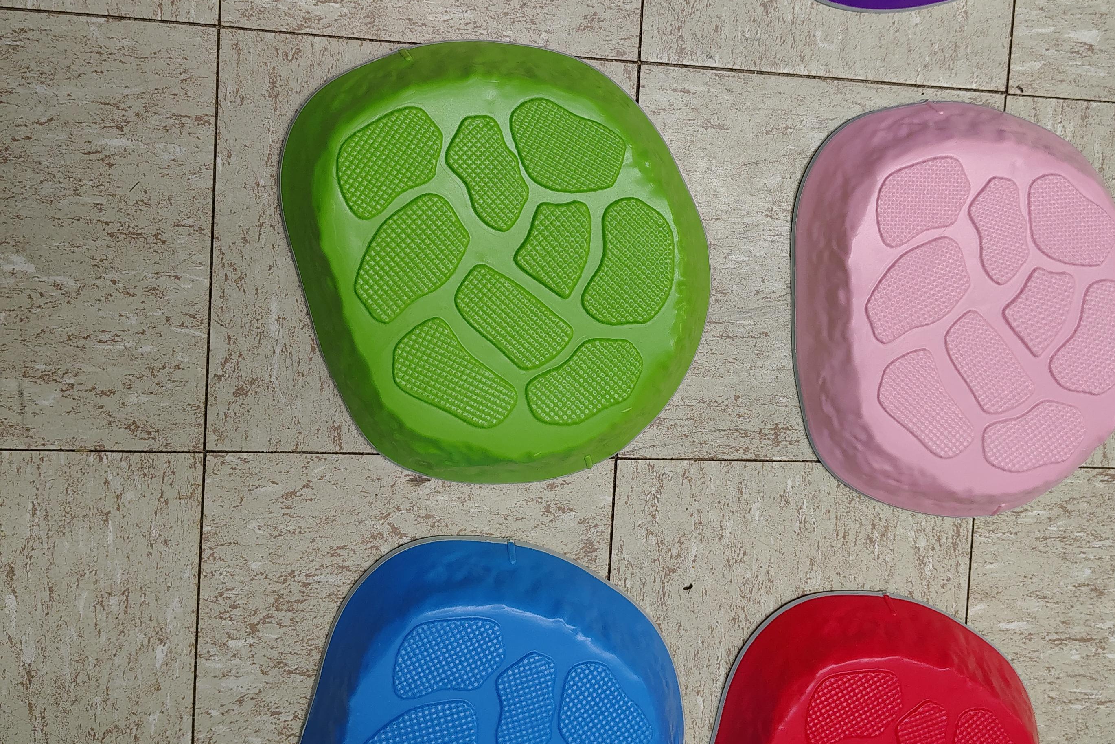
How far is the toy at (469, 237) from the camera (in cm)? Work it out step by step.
Opposite edges: (494, 41), (494, 483)
Actual span ≈ 32.1 cm
Apparent span = 483 - 41 = 442 px
Focal length ≈ 1160 px
Distance from the camera = focal length * actual span / apparent span = 1160 * 32.1 / 442 = 84.2 cm
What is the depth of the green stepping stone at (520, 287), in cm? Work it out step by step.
Opposite edges: (493, 41), (493, 481)
Actual span ≈ 32.0 cm
Apparent span = 481 - 41 = 440 px
Distance from the camera = focal length * actual span / apparent span = 1160 * 32.0 / 440 = 84.4 cm
